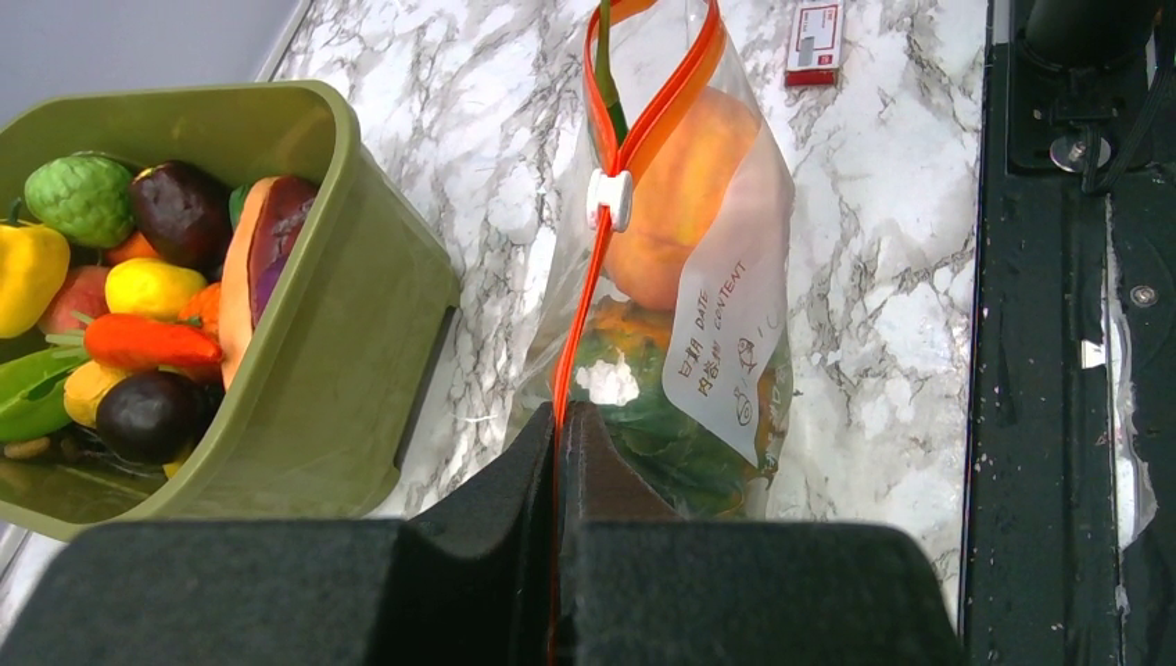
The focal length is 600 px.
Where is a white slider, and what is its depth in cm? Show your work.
Location: (609, 199)
Opposite edges: (587, 200), (631, 202)
Span in pixels = sqrt((631 - 587)**2 + (202 - 200)**2) = 44 px
Real span ~ 1.1 cm
Distance from the camera = focal length * real span / span in pixels = 600 * 1.1 / 44 = 15.0 cm
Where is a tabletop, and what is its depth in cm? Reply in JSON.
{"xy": [888, 278], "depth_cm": 37.6}
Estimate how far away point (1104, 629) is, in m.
0.280
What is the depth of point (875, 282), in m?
0.378
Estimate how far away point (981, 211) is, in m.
0.375
